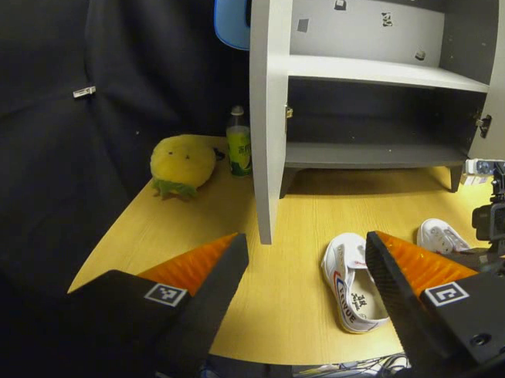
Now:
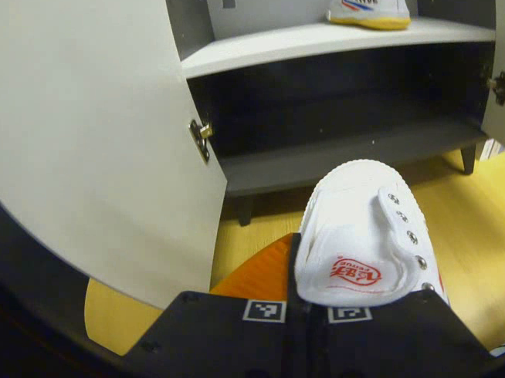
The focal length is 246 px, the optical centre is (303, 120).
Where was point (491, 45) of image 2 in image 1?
[483, 95]
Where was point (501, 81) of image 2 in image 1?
[486, 121]
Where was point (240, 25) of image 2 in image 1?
[308, 46]
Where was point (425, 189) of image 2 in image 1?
[420, 196]
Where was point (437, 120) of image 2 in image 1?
[435, 144]
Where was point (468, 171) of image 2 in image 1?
[453, 190]
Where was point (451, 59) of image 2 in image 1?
[454, 102]
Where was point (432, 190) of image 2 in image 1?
[425, 197]
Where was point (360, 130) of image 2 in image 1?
[380, 141]
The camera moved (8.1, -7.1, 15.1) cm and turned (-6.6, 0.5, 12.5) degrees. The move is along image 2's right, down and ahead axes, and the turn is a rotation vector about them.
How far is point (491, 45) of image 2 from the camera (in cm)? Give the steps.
In image 1: (483, 95)
Lens distortion: too large to triangulate
Depth by eye ≈ 29.0 cm
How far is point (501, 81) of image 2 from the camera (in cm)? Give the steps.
In image 1: (486, 121)
Lens distortion: too large to triangulate
Depth by eye ≈ 28.7 cm
